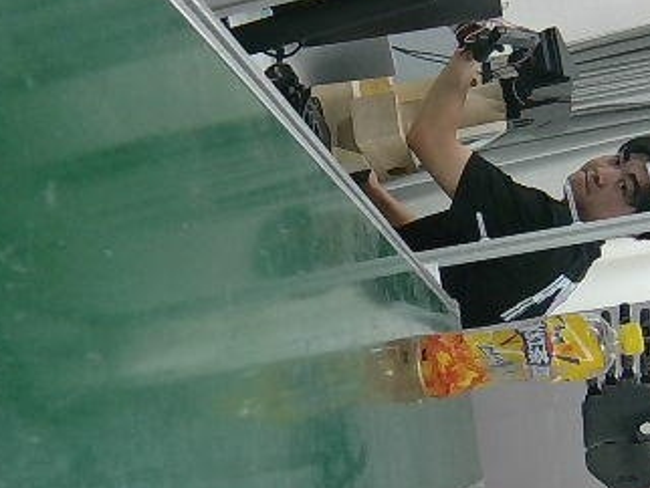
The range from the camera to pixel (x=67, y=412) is 25.0 centimetres.
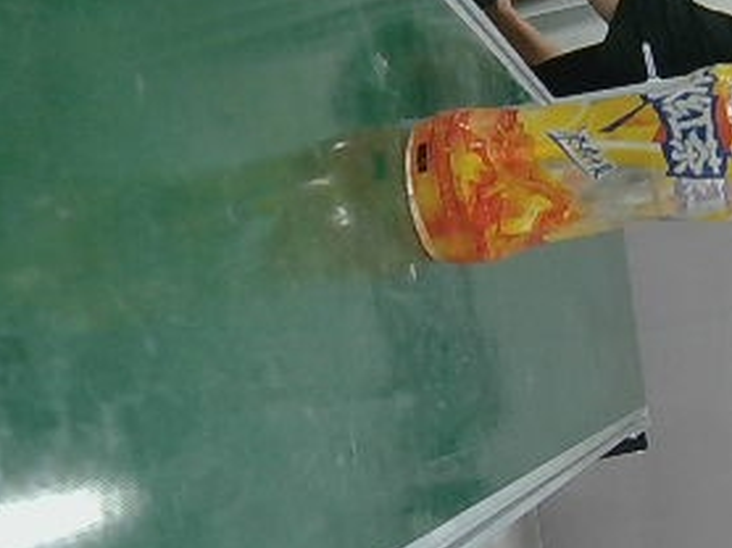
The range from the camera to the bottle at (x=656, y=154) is 50.0 centimetres.
